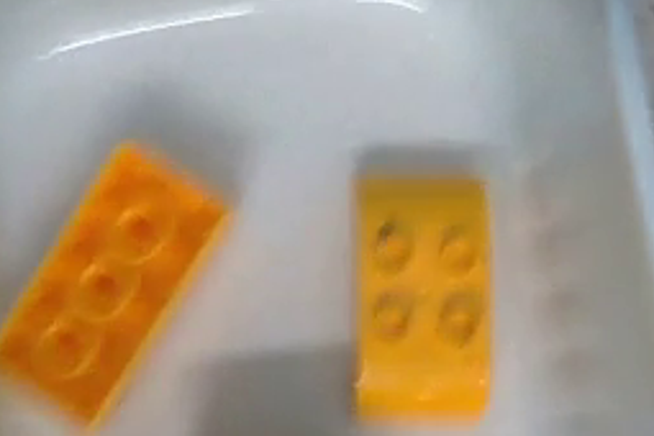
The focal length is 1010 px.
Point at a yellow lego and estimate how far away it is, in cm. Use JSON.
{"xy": [147, 224], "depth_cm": 24.1}
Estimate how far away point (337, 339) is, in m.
0.258
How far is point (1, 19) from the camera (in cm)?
23.8
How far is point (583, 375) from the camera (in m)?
0.254
